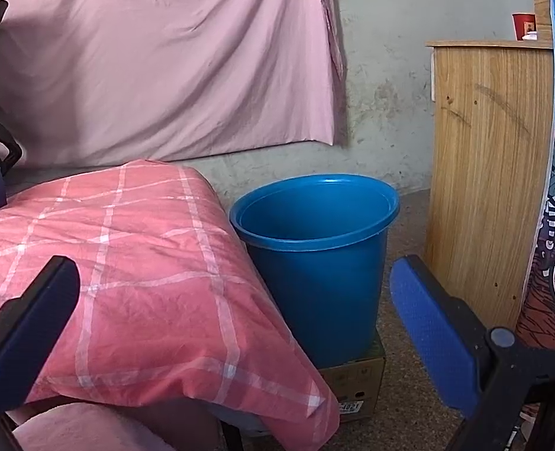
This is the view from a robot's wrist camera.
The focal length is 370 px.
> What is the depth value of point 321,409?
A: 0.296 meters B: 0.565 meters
A
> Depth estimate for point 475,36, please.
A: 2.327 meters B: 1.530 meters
B
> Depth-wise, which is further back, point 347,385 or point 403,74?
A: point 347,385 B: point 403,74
B
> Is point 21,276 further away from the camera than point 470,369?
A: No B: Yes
B
